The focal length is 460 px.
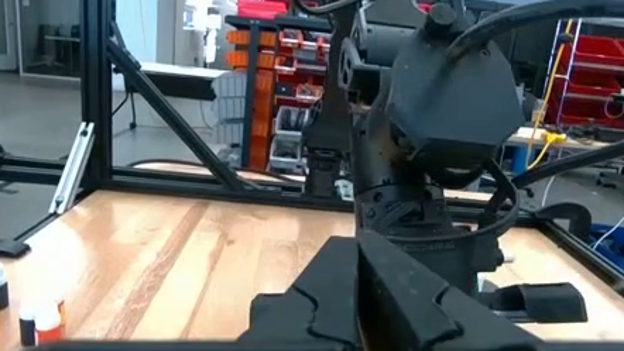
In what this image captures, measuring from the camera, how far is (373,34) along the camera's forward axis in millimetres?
308

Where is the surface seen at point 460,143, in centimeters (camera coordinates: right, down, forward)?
(6.9, -1.5, 21.1)

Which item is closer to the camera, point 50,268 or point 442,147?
point 442,147

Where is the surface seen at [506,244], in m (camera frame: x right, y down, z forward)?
(0.289, 0.103, 0.682)

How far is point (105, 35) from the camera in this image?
0.661 metres

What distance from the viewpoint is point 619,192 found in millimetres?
3952

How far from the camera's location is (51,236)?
0.557m

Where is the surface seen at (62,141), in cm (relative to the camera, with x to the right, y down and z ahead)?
(-175.2, -23.9, 319.7)

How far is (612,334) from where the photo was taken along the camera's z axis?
1.544 ft

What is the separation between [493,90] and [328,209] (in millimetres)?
534

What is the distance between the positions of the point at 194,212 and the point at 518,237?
50.0cm

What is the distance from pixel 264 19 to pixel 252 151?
0.738 metres

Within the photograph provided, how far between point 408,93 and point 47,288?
0.411 m

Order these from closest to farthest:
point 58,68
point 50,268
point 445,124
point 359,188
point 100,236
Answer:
point 445,124 < point 359,188 < point 50,268 < point 100,236 < point 58,68

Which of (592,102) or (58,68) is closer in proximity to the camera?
(592,102)

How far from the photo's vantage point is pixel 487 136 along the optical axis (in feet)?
0.693

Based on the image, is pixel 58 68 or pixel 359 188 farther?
pixel 58 68

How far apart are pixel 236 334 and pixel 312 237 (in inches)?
9.45

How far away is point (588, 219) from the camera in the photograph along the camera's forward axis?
29.55 inches

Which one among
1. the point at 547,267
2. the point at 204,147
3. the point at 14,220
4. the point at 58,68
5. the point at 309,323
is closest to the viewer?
the point at 309,323

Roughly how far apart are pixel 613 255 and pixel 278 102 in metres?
1.879

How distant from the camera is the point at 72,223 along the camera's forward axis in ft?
1.963

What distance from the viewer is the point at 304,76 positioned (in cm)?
228.4
